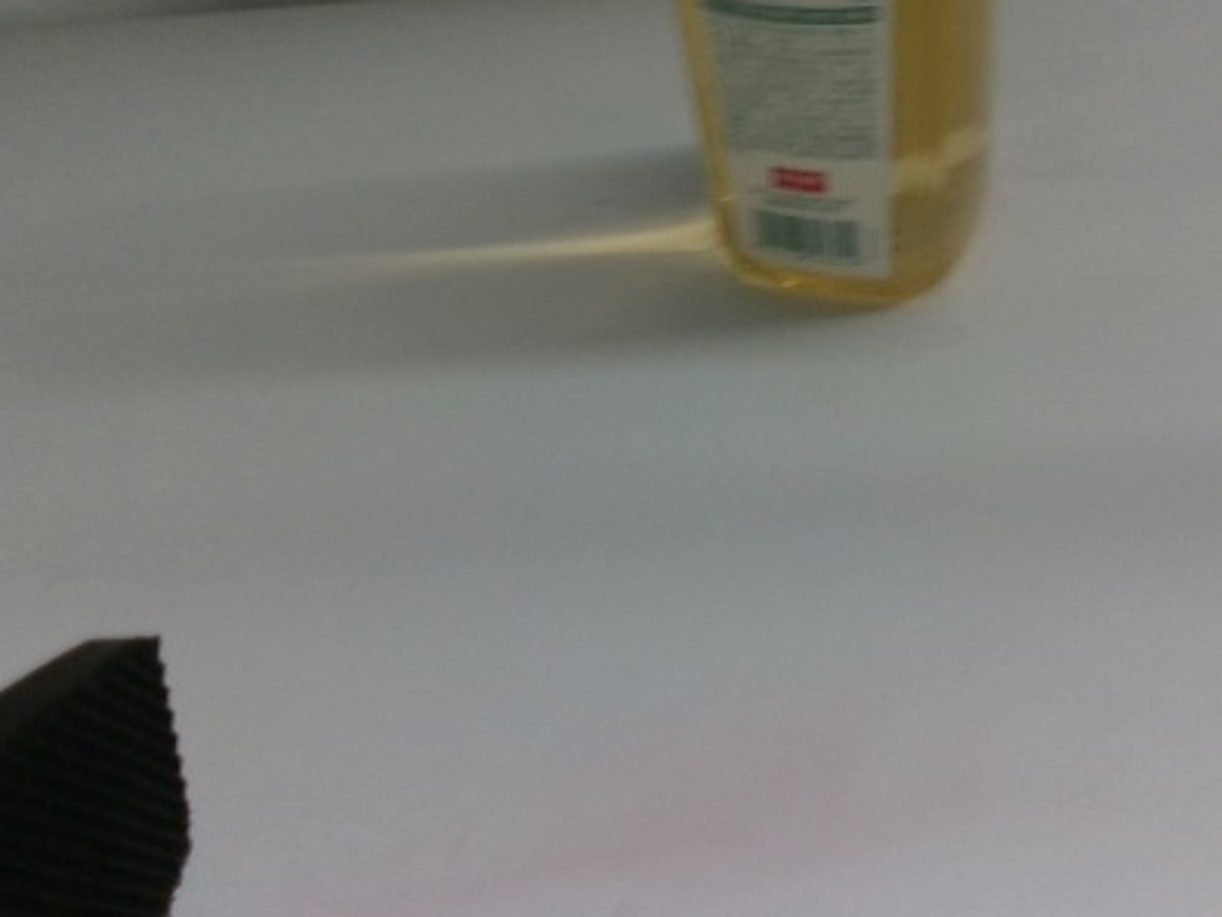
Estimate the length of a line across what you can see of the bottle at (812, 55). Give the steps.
Actual size ≈ 6.5 cm
Opposite edges: (689, 55), (989, 55)
Apparent size = 989 − 689 = 300 px
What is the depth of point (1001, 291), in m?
0.322
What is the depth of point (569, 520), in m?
0.296
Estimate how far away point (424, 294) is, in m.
0.350
